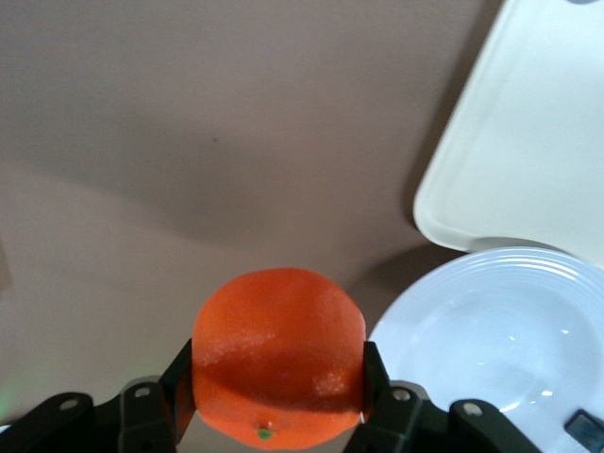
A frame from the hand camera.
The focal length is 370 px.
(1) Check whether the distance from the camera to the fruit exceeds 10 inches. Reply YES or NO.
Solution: NO.
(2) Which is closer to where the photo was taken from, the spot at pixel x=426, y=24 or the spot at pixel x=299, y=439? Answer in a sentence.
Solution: The spot at pixel x=299, y=439 is closer to the camera.
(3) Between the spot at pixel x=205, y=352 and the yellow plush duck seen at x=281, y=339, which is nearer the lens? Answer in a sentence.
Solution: I'd need a view that shows the yellow plush duck, and this one doesn't.
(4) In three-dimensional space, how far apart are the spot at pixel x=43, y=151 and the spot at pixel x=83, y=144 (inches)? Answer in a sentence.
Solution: They're about 1.3 inches apart.
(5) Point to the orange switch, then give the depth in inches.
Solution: I can't see the orange switch here.
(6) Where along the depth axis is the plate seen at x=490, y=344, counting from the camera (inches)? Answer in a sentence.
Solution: The camera is 12.0 inches from the plate seen at x=490, y=344.
